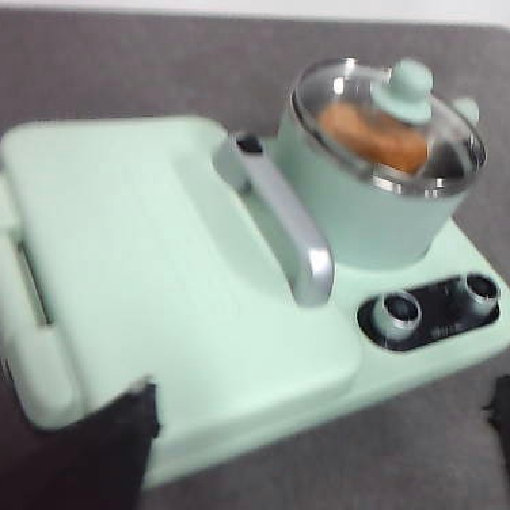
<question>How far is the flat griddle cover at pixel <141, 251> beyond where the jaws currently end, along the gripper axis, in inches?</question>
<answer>9.7</answer>
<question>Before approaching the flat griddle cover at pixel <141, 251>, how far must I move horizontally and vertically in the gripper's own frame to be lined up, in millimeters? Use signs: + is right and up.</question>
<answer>[-113, -61]</answer>
